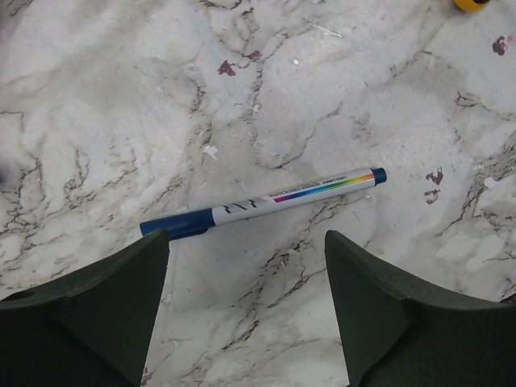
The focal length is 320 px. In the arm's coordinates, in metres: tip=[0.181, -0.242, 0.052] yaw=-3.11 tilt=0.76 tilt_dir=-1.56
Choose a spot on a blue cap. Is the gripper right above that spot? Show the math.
Blue cap: pixel (380, 175)
Going straight down, the gripper lands at: (248, 221)
Error right in the image ≈ 0.077 m
Error up in the image ≈ 0.028 m
Image right, in the arm's axes = (cos(yaw), sin(yaw)) = (cos(-3.11), sin(-3.11)) = (-1.000, -0.032)
Image up, in the arm's axes = (-sin(yaw), cos(yaw)) = (0.032, -1.000)
Move = error right × image right + error up × image up = 0.077 × (-1.000, -0.032) + 0.028 × (0.032, -1.000) = (-0.076, -0.030) m
Target = tip + move = (0.181, -0.242) + (-0.076, -0.030) = (0.105, -0.272) m
Distance to move = √((-0.076)² + (-0.030)²) = 0.082 m
Lined up (within 0.02 m)? 0.082 ≥ 0.02, so no
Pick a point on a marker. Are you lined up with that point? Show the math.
Marker: pixel (192, 223)
Going straight down, the gripper lands at: (248, 221)
Error right in the image ≈ -0.032 m
Error up in the image ≈ 0.000 m
Image right, in the arm's axes = (cos(yaw), sin(yaw)) = (cos(-3.11), sin(-3.11)) = (-1.000, -0.032)
Image up, in the arm's axes = (-sin(yaw), cos(yaw)) = (0.032, -1.000)
Move = error right × image right + error up × image up = -0.032 × (-1.000, -0.032) + 0.000 × (0.032, -1.000) = (0.032, 0.001) m
Target = tip + move = (0.181, -0.242) + (0.032, 0.001) = (0.213, -0.241) m
Distance to move = √(0.032² + 0.001²) = 0.032 m
Lined up (within 0.02 m)? 0.032 ≥ 0.02, so no
